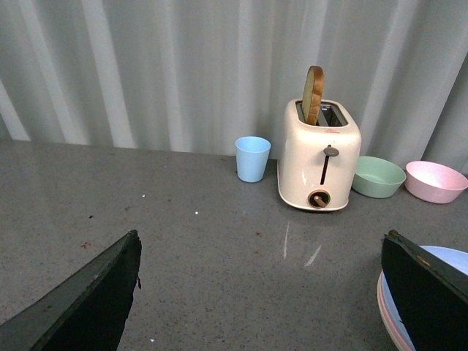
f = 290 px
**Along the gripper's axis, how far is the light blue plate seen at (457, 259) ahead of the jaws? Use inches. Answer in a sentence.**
Only counting the approach direction, the light blue plate seen at (457, 259) is forward of the fingertip plane by 8.5 in.

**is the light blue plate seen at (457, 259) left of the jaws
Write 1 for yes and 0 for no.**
0

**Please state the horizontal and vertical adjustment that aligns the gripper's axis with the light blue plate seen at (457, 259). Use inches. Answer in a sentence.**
To center the light blue plate seen at (457, 259) on the tool axis, the gripper moves 12.0 in to the right and 9.0 in down.

